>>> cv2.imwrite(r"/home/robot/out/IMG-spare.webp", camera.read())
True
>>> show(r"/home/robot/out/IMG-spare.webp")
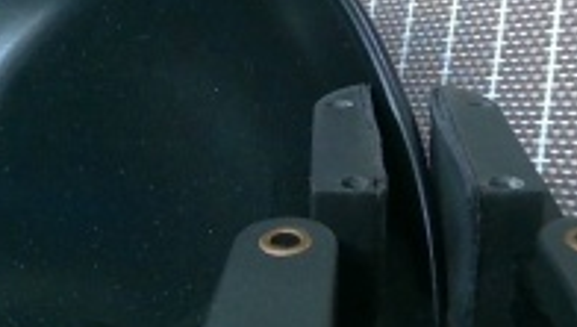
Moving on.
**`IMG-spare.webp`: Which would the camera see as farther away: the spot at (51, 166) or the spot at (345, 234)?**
The spot at (51, 166).

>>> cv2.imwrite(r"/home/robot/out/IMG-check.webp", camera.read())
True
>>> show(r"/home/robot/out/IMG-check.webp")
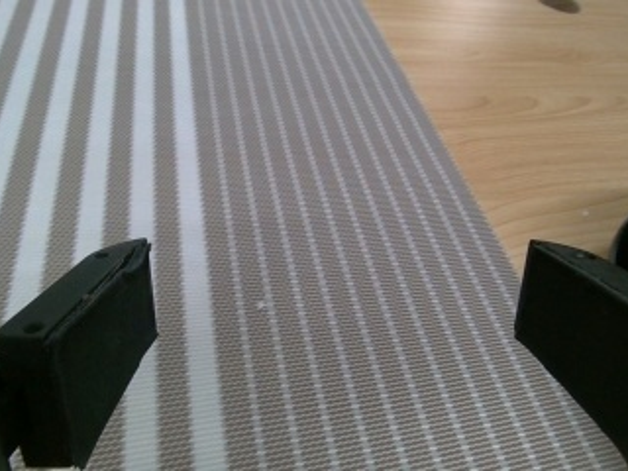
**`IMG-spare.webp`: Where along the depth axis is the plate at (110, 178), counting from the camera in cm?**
19.4 centimetres.

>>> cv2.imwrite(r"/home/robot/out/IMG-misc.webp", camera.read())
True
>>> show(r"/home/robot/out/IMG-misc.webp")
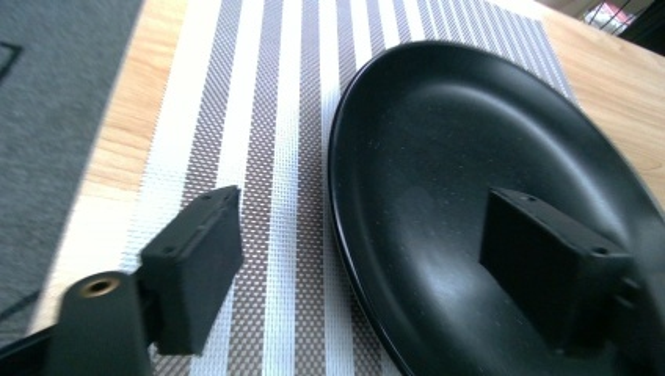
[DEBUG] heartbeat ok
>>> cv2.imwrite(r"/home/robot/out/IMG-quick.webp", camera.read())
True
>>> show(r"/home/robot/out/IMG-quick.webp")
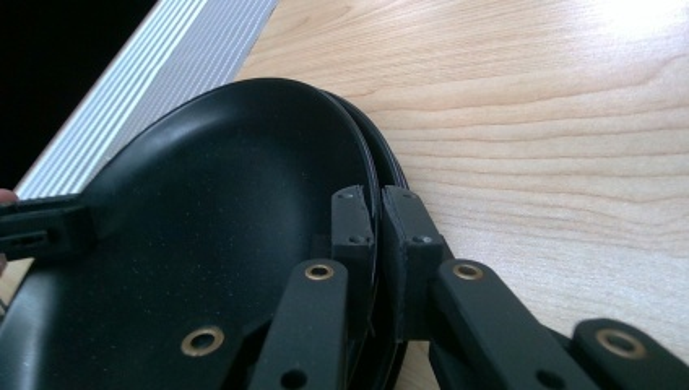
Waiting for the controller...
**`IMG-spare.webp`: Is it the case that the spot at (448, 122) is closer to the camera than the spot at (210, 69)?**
Yes.

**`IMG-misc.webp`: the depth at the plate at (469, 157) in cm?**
19.3 centimetres.

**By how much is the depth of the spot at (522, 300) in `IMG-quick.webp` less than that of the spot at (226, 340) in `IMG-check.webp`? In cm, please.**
4.9 centimetres.

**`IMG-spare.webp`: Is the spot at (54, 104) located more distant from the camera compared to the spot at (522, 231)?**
Yes.

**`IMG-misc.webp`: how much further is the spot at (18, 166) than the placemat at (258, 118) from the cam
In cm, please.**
52.1 centimetres.

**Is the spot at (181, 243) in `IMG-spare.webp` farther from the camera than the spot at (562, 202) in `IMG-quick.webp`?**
Yes.

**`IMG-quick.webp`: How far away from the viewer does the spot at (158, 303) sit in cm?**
18.0 centimetres.

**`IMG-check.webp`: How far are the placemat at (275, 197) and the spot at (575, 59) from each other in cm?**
32.2 centimetres.

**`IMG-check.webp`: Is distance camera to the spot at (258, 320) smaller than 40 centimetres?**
Yes.

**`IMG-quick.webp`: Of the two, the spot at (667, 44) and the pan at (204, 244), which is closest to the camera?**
The spot at (667, 44).

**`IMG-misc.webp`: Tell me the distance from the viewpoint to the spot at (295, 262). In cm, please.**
13.5 centimetres.

